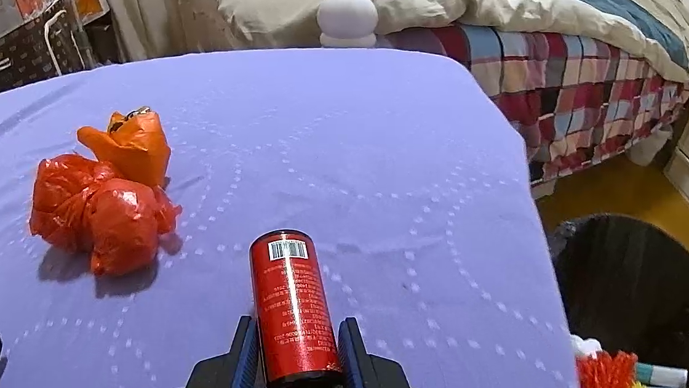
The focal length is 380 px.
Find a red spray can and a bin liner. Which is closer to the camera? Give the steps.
Red spray can: at (303, 373), depth ≈ 9.7 cm
Bin liner: at (617, 257), depth ≈ 26.2 cm
Comparison: 9.7 < 26.2
Answer: red spray can
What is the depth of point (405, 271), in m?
0.152
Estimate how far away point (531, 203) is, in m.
0.174
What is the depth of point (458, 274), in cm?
14.8
